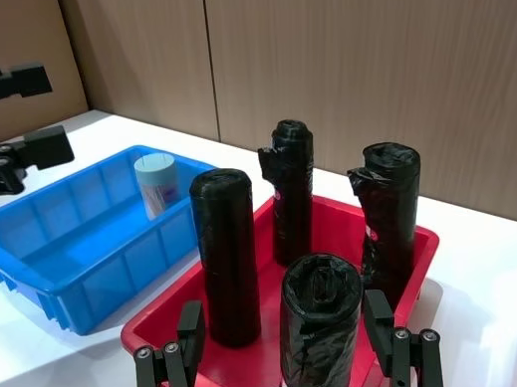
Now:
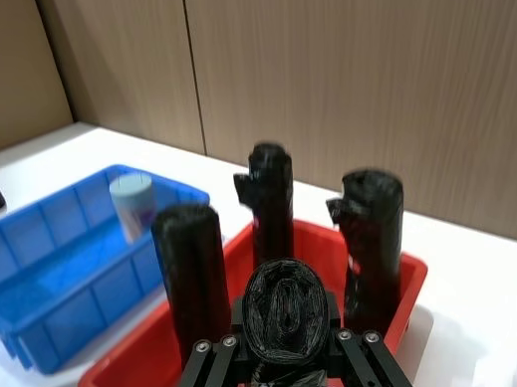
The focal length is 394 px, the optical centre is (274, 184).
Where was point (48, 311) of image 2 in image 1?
[86, 273]
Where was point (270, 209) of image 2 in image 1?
[290, 184]
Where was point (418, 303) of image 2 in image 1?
[430, 276]
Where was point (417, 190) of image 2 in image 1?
[426, 173]
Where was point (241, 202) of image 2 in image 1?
[264, 176]
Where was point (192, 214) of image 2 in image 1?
[228, 178]
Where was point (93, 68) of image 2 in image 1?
[110, 56]
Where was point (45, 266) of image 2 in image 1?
[72, 239]
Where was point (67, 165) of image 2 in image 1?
[85, 149]
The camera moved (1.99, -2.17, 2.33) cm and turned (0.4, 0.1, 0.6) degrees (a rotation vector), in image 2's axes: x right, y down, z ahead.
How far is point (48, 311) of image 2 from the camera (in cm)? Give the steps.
In image 1: (86, 273)
Lens distortion: small
With the camera's turn undone = (86, 273) rotated by (-0.4, -0.1, -0.6) degrees = (86, 278)
Disparity in x = 86 − 48 = 38 px
Pixels from centre = 86 − 274 = -188 px
Depth = (focal length × move right − pixels from centre × move ahead) / disparity = (394 × 1.99 − (-188) × 2.33) / 38 = (784.06 − (-438.04)) / 38 = 1222.1 / 38 = 32.2 cm
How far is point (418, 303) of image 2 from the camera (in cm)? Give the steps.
In image 1: (430, 276)
Lens distortion: small
With the camera's turn undone = (430, 276) rotated by (-0.4, -0.1, -0.6) degrees = (430, 277)
Disparity in y = 277 − 303 = -26 px
Pixels from centre = 277 − 184 = 93 px
Depth = (focal length × move down − pixels from centre × move ahead) / disparity = (394 × (-2.17) − 93 × 2.33) / (-26) = (-854.98 − 216.69) / (-26) = -1071.67 / (-26) = 41.2 cm
